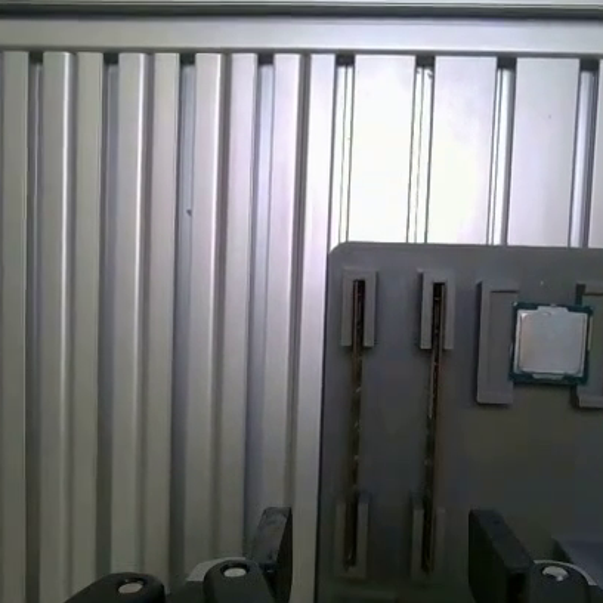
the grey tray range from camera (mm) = 286
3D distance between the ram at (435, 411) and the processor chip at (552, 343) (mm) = 62
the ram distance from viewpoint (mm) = 280
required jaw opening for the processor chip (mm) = 35
